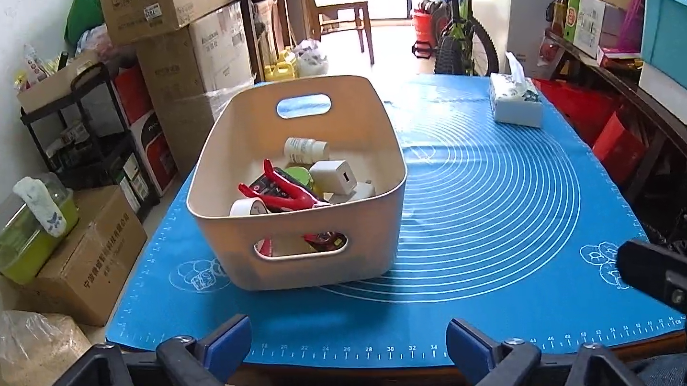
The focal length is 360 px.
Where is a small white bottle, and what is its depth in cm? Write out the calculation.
Location: (309, 151)
Endpoints: (283, 149), (329, 153)
Size in the image = sqrt((329 - 283)^2 + (153 - 149)^2) = 46 px
Physical size: about 6.5 cm
Depth = focal length * physical size / size in the image = 360 * 6.5 / 46 = 50.9 cm
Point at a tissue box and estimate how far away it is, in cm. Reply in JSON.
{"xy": [516, 106], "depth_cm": 54.3}
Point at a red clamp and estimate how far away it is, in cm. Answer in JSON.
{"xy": [301, 199], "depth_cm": 35.6}
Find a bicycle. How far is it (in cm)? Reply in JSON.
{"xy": [455, 48], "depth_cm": 88.3}
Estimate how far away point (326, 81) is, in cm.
47.5
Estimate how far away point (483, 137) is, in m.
0.544
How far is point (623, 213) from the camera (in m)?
0.397
